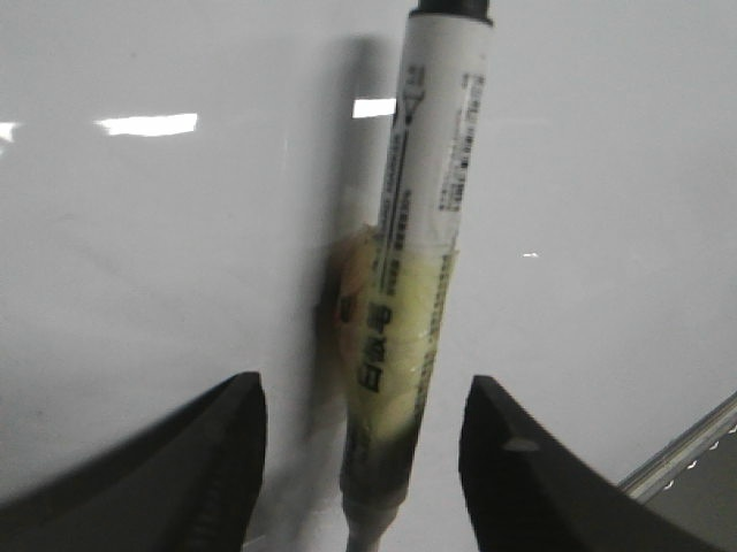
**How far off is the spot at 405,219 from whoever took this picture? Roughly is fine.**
107 millimetres.

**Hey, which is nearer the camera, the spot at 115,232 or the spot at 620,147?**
The closer one is the spot at 115,232.

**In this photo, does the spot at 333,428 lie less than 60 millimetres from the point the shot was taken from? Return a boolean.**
False

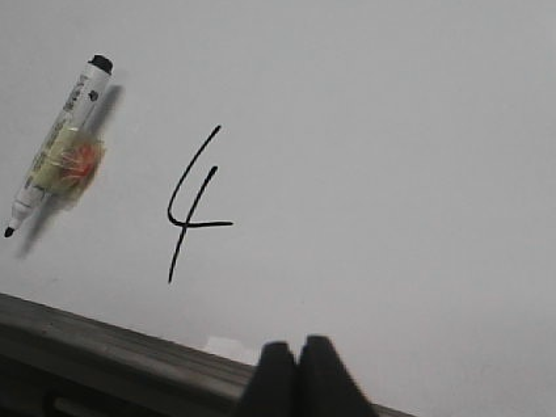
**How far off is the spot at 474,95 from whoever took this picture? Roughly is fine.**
305 millimetres.

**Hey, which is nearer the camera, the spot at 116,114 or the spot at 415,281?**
The closer one is the spot at 415,281.

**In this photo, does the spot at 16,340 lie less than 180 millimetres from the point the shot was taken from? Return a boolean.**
False

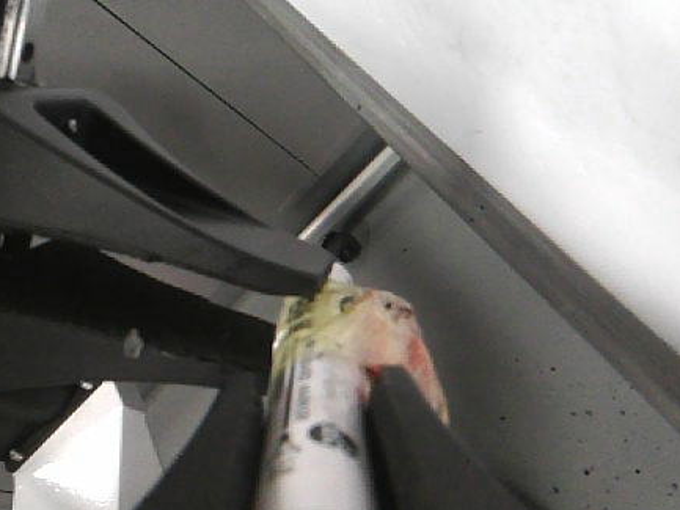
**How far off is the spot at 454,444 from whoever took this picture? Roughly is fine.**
91 millimetres.

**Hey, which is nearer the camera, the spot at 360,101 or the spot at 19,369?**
The closer one is the spot at 19,369.

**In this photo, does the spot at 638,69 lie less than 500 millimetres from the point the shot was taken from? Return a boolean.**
True

